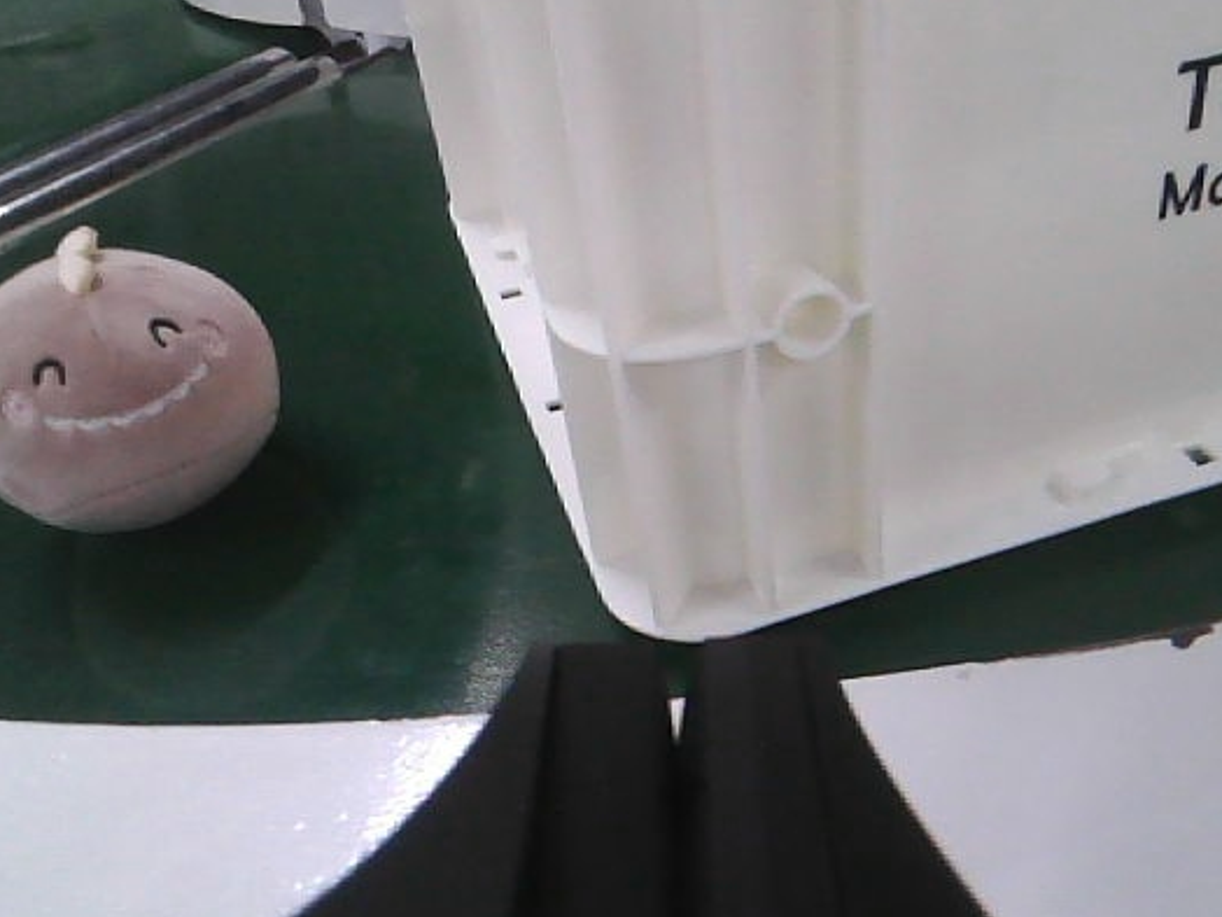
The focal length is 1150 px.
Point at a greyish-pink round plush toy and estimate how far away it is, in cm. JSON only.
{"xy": [115, 367], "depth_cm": 30.3}
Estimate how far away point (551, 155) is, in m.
0.225
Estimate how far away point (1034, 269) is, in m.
0.256
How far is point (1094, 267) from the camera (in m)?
0.262
